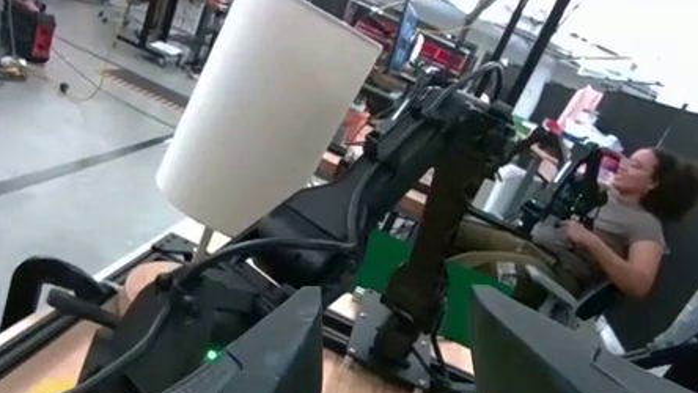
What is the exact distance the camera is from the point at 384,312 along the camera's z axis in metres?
0.835

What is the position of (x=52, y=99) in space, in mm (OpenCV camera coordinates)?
(-2078, -675, 3602)

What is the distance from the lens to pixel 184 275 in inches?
11.91

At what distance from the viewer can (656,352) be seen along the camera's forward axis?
2.131ft

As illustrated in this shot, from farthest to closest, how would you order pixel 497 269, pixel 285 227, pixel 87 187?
pixel 87 187, pixel 497 269, pixel 285 227

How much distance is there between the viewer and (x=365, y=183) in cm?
40.9

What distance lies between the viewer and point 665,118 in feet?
12.702

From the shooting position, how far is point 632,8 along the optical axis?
4.621m

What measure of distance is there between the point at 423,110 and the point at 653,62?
5.053 m

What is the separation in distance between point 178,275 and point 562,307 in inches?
74.89

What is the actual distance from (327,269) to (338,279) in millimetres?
12

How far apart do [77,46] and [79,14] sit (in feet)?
3.303

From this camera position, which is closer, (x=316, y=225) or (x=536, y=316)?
(x=536, y=316)

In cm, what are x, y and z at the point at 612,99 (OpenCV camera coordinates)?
(238.0, -87.1, 460.8)

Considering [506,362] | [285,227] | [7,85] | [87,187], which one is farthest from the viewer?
[7,85]

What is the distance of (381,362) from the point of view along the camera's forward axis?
27.92 inches

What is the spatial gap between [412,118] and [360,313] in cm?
43.6

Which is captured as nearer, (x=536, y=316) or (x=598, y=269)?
(x=536, y=316)

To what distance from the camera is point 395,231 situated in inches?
69.52

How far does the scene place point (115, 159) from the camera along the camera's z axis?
3.155m

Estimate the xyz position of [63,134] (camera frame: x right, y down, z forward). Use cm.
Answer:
(-177.4, -38.3, 318.5)

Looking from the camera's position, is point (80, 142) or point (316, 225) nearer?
point (316, 225)

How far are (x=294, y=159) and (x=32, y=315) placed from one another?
33.1 cm
